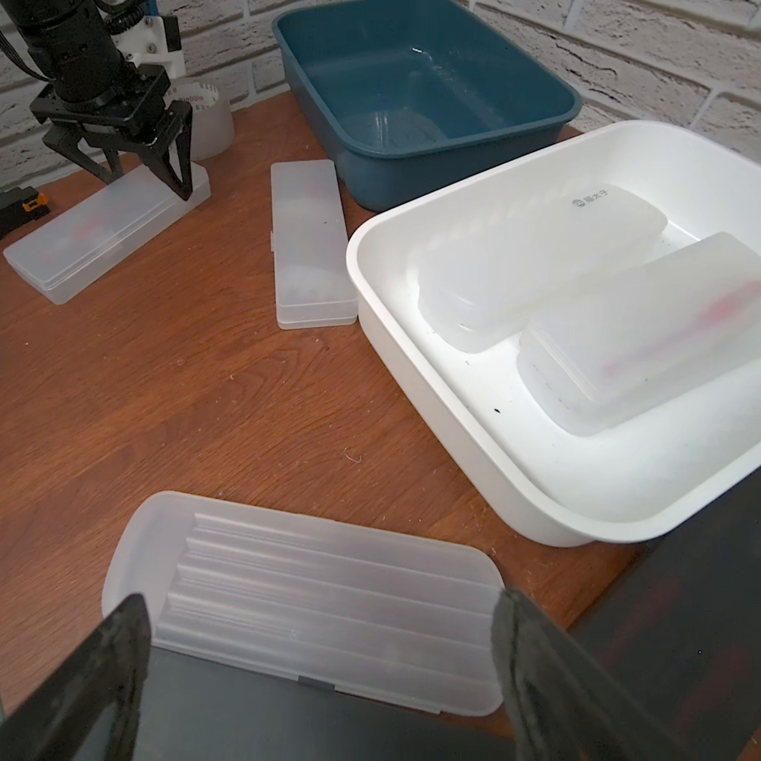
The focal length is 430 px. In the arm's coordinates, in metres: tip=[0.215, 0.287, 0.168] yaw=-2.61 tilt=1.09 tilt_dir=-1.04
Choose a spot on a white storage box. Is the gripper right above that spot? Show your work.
White storage box: pixel (615, 484)
Going straight down, the gripper lands at: (324, 665)
Error right in the image ≈ 0.187 m
Error up in the image ≈ 0.094 m
Image right, in the arm's axes = (cos(yaw), sin(yaw)) = (cos(-2.61), sin(-2.61)) = (-0.862, -0.507)
Image up, in the arm's axes = (-sin(yaw), cos(yaw)) = (0.507, -0.862)
Move = error right · image right + error up · image up = 0.187 · (-0.862, -0.507) + 0.094 · (0.507, -0.862) = (-0.114, -0.176) m
New position = tip + move = (0.215, 0.287) + (-0.114, -0.176) = (0.101, 0.111) m
Distance to move = √((-0.114)² + (-0.176)²) = 0.210 m
Lined up (within 0.02 m)? 0.210 ≥ 0.02, so no
